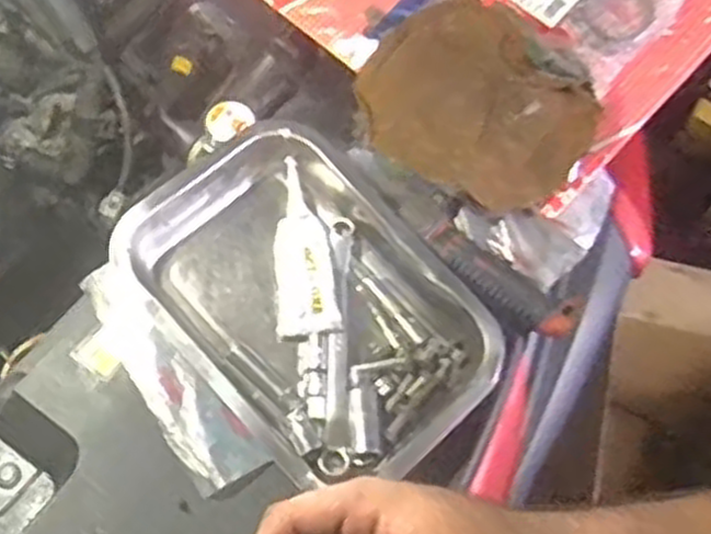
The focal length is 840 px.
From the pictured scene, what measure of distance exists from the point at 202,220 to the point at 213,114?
0.097 metres

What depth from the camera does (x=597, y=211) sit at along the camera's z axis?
0.717m

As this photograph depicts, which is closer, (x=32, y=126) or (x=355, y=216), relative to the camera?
(x=355, y=216)

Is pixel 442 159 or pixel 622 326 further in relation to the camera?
pixel 622 326

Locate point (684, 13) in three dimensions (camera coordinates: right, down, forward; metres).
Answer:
(0.265, -0.205, 0.738)

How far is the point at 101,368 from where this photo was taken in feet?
1.865

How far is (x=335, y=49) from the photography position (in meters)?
0.747

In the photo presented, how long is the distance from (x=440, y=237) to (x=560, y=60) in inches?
6.63

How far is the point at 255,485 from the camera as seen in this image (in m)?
0.560

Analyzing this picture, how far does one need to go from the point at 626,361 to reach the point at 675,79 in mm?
849

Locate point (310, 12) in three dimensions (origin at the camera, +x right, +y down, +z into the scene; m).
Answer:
(-0.042, -0.222, 0.758)

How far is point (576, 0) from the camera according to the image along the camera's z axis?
2.402 ft

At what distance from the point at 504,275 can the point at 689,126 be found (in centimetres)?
137.3

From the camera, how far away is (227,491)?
0.556 meters

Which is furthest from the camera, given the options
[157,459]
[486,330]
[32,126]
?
[32,126]

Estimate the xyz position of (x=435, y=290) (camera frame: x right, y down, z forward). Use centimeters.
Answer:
(5.7, 1.8, 62.7)

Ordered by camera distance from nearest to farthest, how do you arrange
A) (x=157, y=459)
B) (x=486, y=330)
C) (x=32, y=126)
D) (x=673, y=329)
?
1. (x=157, y=459)
2. (x=486, y=330)
3. (x=32, y=126)
4. (x=673, y=329)

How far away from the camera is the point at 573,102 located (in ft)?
2.276

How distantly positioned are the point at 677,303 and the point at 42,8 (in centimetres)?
109.6

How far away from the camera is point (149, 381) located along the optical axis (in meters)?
0.575

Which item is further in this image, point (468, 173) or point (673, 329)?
point (673, 329)

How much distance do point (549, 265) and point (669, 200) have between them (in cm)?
109.3

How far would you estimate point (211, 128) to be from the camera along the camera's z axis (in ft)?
2.211
